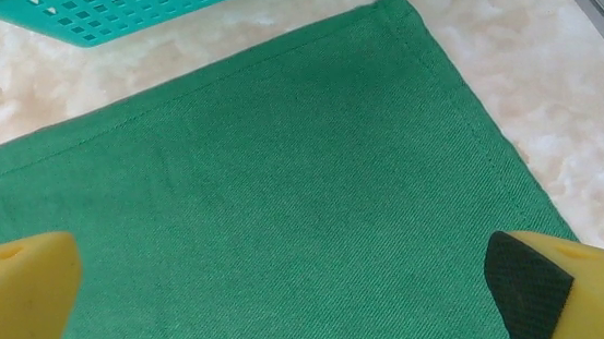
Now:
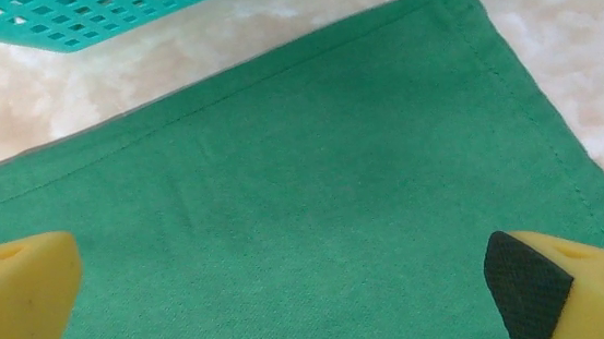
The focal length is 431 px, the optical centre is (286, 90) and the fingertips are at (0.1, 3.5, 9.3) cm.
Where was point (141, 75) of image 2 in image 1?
[143, 68]
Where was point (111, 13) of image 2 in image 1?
[123, 14]
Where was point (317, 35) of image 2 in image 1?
[287, 36]
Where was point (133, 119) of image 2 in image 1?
[132, 102]
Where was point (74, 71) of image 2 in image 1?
[89, 63]
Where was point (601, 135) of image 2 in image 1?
[517, 124]
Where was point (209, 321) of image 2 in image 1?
[184, 264]
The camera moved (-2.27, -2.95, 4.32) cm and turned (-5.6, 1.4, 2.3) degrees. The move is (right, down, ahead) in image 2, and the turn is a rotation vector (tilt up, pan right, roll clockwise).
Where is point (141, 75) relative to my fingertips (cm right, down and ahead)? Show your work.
In image 1: (143, 68)
Lens distortion: small
With the camera's turn undone = (143, 68) rotated by (5.6, -1.4, -2.3) degrees = (128, 31)
Parallax in y = 31 - 75 = -44 px
Pixels from centre = 31 - 90 = -59 px
Depth = (focal length × move down - pixels from centre × move ahead) / parallax = (431 × (-2.95) - (-59) × 4.32) / (-44) = (-1271.45 - (-254.88)) / (-44) = -1016.57 / (-44) = 23.1 cm
Right of the camera = (x - centre x) × depth / focal length = (141 - 286) × 23.1 / 431 = -7.8 cm
Down from the camera = (y - centre y) × depth / focal length = (75 - 90) × 23.1 / 431 = -0.8 cm
From the fingertips = (right, down, depth) - fingertips = (-7.8, -0.8, 23.1) - (0.1, 3.5, 9.3) = (-7.9, -4.3, 13.8) cm
Between the fingers? no
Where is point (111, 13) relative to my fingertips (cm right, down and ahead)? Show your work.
In image 1: (123, 14)
Lens distortion: small
With the camera's turn undone = (123, 14) rotated by (5.6, -1.4, -2.3) degrees = (103, -24)
Parallax in y = -24 - 13 = -37 px
Pixels from centre = -24 - 90 = -114 px
Depth = (focal length × move down - pixels from centre × move ahead) / parallax = (431 × (-2.95) - (-114) × 4.32) / (-37) = (-1271.45 - (-492.48)) / (-37) = -778.97 / (-37) = 21.1 cm
Right of the camera = (x - centre x) × depth / focal length = (111 - 286) × 21.1 / 431 = -8.6 cm
Down from the camera = (y - centre y) × depth / focal length = (13 - 90) × 21.1 / 431 = -3.8 cm
From the fingertips = (right, down, depth) - fingertips = (-8.6, -3.8, 21.1) - (0.1, 3.5, 9.3) = (-8.7, -7.3, 11.8) cm
Between the fingers? no
